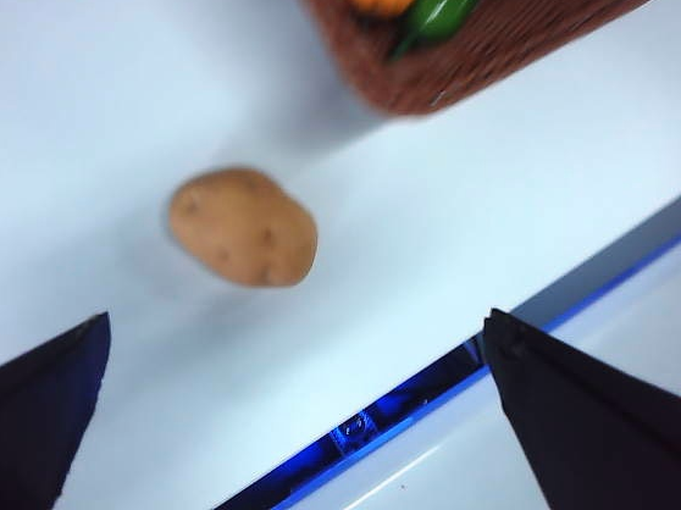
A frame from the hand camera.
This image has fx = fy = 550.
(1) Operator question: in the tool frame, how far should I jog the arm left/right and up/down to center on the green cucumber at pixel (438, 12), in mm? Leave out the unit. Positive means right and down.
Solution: [81, -70]
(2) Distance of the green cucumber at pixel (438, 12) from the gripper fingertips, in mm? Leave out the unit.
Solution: 256
